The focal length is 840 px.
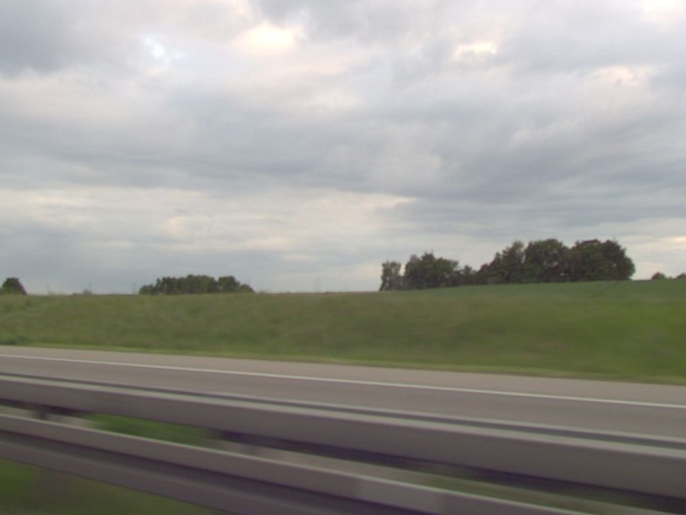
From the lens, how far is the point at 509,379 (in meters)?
19.5

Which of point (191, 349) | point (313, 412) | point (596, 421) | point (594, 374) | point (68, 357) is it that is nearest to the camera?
point (596, 421)

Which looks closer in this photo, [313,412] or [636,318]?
[313,412]

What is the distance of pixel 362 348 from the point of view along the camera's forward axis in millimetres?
28691

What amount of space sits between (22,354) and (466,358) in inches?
685

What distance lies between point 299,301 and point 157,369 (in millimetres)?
16195

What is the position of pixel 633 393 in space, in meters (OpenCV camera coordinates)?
(5.62, 2.57, 16.21)

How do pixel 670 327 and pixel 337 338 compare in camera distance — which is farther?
pixel 337 338

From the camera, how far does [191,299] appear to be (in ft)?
143

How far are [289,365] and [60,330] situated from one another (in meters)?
19.7

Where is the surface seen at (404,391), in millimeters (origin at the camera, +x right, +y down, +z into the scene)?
(1247, 2669, 17021)

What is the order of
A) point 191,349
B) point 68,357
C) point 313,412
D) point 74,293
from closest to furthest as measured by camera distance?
point 313,412, point 68,357, point 191,349, point 74,293

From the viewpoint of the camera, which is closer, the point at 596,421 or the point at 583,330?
the point at 596,421

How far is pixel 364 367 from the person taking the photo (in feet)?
76.2

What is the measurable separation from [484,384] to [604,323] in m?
8.81

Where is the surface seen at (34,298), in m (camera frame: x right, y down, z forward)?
(-21.11, 2.74, 56.84)

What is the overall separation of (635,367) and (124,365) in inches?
572

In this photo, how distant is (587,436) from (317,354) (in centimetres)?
1782

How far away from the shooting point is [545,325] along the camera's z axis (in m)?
26.4

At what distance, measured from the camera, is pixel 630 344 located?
74.6 ft

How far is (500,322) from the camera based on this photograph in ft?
90.4

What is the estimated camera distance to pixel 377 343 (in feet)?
93.6

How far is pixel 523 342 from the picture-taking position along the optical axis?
996 inches
